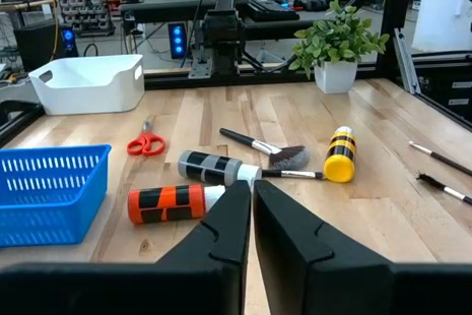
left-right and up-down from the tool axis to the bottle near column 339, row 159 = right by 4.9 inches, down by 3.9 inches
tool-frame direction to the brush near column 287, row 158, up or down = down
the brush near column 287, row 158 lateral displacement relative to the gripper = right by 2.8 inches
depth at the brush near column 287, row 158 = 16.4 inches
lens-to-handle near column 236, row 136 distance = 19.5 inches
